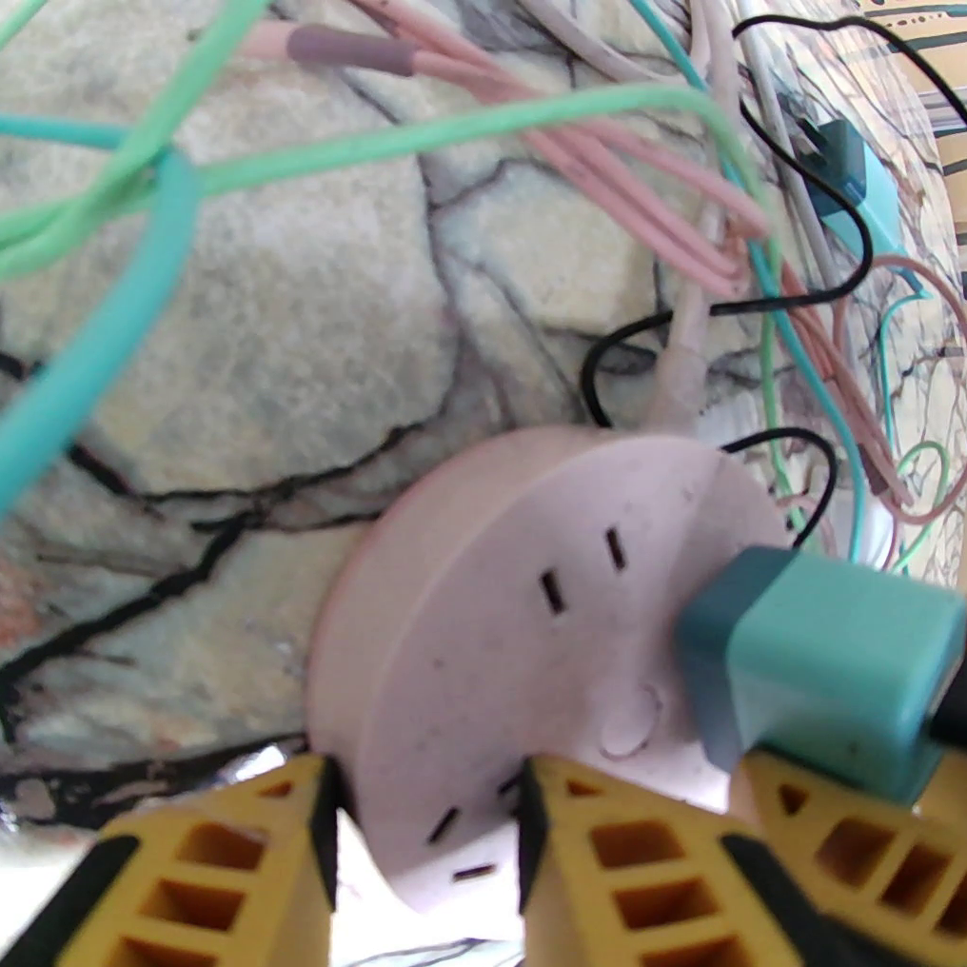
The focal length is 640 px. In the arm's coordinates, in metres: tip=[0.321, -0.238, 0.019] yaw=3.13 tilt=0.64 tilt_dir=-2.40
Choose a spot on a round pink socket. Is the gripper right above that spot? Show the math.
Round pink socket: at (487, 611)
Where the gripper would land: (397, 762)
Gap right in the image ≈ 0.007 m
Gap up in the image ≈ 0.027 m
Image right, in the arm's axes = (cos(yaw), sin(yaw)) = (cos(3.13), sin(3.13)) = (-1.000, 0.012)
Image up, in the arm's axes = (-sin(yaw), cos(yaw)) = (-0.012, -1.000)
Move = gap right * image right + gap up * image up = 0.007 * (-1.000, 0.012) + 0.027 * (-0.012, -1.000) = (-0.007, -0.027) m
Goal = tip + move = (0.321, -0.238) + (-0.007, -0.027) = (0.314, -0.265) m
Distance to move = sqrt((-0.007)^2 + (-0.027)^2) = 0.028 m
Lined up (within 0.02 m)? 0.028 >= 0.02, so no
